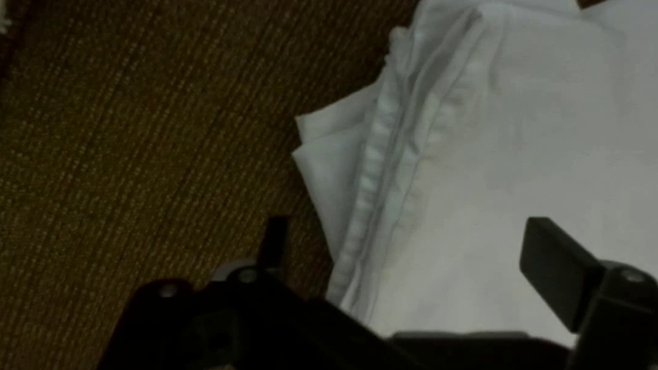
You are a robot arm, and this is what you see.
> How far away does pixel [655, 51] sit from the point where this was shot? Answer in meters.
0.214 m.
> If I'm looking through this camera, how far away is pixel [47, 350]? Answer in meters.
0.211 m.
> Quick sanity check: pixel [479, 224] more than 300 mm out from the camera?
No.
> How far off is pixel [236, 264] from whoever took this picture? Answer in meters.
0.208 m.
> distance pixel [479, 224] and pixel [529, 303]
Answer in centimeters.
4.6 cm.
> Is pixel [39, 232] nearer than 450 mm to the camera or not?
Yes.
